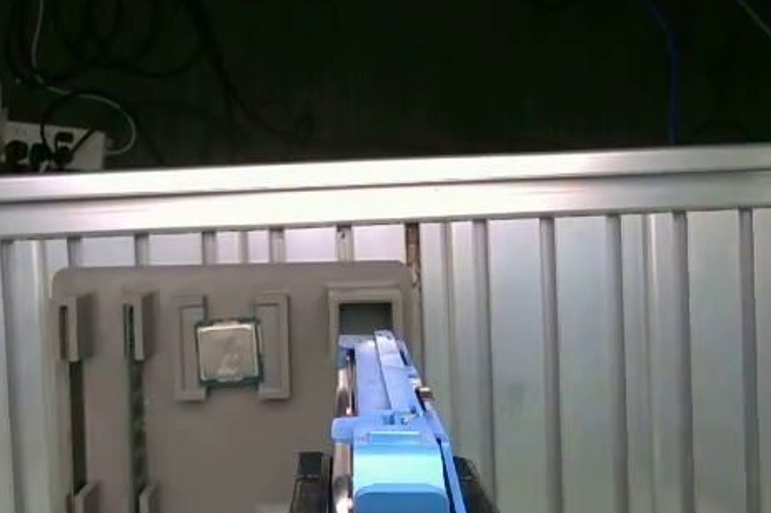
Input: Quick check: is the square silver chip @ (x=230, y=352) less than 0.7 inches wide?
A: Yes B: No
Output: B
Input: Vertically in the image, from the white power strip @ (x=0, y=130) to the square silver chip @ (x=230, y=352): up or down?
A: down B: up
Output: A
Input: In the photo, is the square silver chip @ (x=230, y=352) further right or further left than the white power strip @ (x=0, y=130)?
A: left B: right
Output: B
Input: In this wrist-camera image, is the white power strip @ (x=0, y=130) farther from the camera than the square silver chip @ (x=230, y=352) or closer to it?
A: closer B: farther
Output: B
